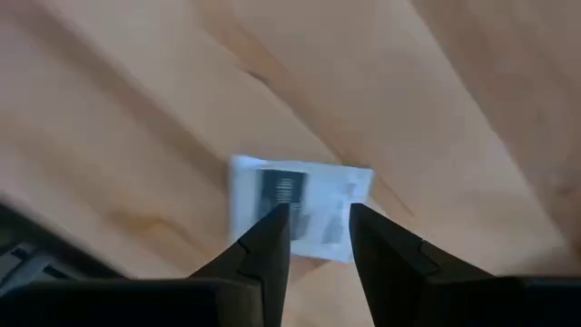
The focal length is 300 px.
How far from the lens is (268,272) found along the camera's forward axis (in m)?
0.064

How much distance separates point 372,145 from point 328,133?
0.76 inches

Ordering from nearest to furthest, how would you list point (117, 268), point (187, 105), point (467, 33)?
1. point (467, 33)
2. point (187, 105)
3. point (117, 268)

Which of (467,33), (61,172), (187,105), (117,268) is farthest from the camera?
(117,268)

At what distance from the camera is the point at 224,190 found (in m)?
0.139

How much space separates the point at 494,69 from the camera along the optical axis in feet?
0.340

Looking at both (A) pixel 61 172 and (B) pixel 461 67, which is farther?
(A) pixel 61 172

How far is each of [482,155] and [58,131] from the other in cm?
18.4

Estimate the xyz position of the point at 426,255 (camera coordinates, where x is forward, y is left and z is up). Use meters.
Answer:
(0.066, -0.029, -0.021)

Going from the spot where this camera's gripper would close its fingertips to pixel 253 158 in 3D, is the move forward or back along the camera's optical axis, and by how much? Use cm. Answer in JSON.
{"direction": "forward", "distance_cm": 2.0}

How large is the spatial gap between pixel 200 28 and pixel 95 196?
10.3 centimetres

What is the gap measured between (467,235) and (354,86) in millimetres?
95

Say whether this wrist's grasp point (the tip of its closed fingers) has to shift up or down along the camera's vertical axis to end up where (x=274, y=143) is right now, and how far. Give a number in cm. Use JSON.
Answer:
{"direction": "up", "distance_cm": 2.7}

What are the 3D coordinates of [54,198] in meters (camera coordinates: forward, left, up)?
(0.150, 0.125, -0.018)

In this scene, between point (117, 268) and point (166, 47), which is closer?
point (166, 47)

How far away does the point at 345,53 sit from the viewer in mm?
105

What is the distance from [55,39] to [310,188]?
11.5 cm

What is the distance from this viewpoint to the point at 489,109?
0.111 meters

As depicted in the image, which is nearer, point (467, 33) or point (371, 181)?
point (467, 33)

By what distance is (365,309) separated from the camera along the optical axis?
17.6 cm

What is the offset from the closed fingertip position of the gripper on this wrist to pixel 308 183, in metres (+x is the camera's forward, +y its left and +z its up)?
(0.023, 0.005, 0.010)

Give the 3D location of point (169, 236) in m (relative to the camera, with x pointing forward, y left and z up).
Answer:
(0.157, 0.068, -0.039)

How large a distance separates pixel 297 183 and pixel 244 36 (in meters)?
0.063

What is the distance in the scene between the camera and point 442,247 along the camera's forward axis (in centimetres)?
14.8

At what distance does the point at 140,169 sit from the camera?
13.7cm

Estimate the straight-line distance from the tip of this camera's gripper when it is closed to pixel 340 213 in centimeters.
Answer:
3.2

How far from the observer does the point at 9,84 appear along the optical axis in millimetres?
120
